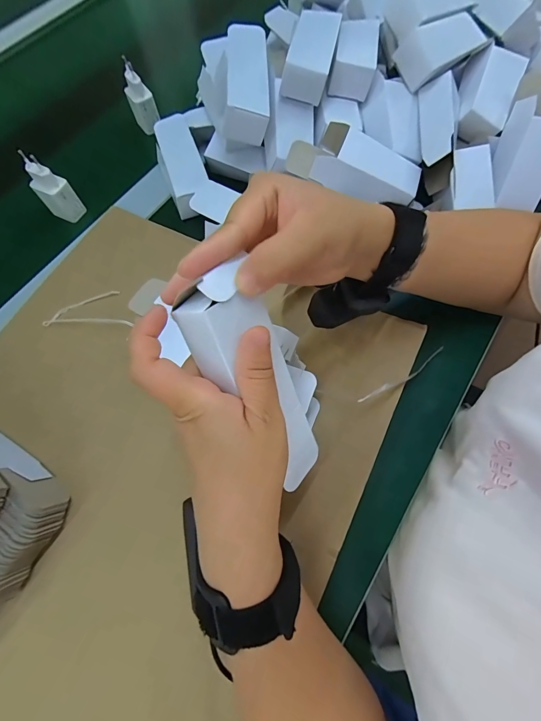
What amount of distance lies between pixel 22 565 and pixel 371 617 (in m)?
0.345

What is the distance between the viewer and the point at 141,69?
6.615 ft

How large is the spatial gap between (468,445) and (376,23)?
458mm

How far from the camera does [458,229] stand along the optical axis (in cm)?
27.3

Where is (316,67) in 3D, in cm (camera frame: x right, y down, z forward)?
(4.4, -28.2, 31.8)

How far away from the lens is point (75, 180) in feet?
1.958

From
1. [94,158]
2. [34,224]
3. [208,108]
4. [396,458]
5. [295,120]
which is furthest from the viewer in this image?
[94,158]

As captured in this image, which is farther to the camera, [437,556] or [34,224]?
[34,224]

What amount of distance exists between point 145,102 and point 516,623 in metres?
0.616

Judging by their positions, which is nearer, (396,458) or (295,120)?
(396,458)

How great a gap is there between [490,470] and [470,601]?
83 millimetres

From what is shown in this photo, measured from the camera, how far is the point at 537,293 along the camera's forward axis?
26.0 cm

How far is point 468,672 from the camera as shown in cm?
14.0

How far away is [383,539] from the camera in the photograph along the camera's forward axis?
0.918 feet

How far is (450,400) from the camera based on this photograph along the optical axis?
0.317 m

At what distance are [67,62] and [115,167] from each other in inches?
6.90

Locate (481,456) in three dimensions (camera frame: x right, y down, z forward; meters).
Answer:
(0.138, 0.063, 0.216)

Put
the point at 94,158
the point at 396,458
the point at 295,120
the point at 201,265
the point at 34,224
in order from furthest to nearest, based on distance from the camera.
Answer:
the point at 94,158 → the point at 34,224 → the point at 295,120 → the point at 396,458 → the point at 201,265

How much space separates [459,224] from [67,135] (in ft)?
2.196

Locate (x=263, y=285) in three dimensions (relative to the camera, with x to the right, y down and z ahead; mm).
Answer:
(-3, -39, 172)

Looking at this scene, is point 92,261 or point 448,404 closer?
point 448,404

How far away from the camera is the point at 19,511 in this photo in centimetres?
25.1

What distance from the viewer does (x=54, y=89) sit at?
0.569 m
